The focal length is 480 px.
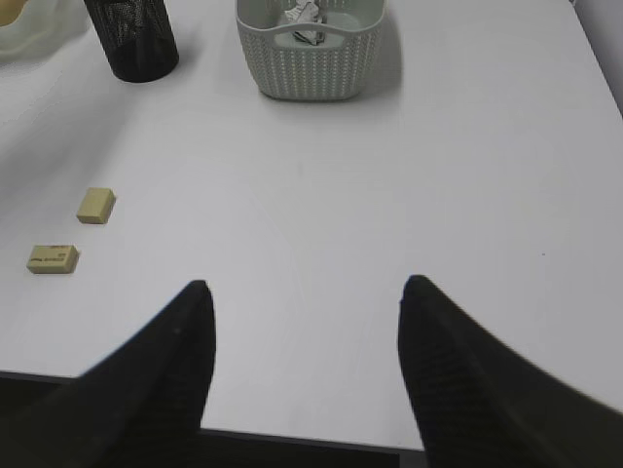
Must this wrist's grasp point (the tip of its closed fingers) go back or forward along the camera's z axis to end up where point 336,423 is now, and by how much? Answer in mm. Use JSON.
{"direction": "forward", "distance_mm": 197}

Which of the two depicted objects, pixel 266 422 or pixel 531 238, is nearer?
pixel 266 422

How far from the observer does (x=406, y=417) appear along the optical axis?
31.9 cm

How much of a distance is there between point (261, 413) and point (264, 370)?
0.094 feet

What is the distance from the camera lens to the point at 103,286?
0.38 metres

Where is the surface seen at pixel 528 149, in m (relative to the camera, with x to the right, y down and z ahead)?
(0.206, -0.064, 0.462)

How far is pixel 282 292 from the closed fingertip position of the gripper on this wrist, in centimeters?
25.7

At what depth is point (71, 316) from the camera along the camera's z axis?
1.204ft

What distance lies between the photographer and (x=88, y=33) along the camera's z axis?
1.947ft

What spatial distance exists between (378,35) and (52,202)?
0.34 m

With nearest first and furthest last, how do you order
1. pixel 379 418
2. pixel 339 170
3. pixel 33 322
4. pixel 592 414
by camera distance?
pixel 592 414, pixel 379 418, pixel 33 322, pixel 339 170

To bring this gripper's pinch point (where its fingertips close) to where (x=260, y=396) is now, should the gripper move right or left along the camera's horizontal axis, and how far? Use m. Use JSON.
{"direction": "left", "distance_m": 0.035}

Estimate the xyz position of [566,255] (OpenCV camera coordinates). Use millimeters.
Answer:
(205, 32, 390)

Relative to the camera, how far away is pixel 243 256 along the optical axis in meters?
0.40

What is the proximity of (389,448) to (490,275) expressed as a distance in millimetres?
154

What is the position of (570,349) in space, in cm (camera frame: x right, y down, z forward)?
(18.4, 9.5, 34.5)

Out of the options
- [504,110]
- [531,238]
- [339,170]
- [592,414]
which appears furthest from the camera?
[504,110]

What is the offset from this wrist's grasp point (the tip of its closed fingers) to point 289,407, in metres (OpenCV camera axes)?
(-0.015, 0.103, 0.203)

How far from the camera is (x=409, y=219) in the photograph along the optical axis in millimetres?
415

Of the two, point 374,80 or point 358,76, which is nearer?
point 358,76

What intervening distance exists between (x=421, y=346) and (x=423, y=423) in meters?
0.02

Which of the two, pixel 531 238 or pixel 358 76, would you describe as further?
pixel 358 76

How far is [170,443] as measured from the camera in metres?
0.09

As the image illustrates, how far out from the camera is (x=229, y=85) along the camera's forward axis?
20.90 inches

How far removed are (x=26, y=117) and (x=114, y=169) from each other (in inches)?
5.27

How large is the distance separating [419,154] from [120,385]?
1.371 feet

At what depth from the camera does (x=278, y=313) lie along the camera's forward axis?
36.5cm
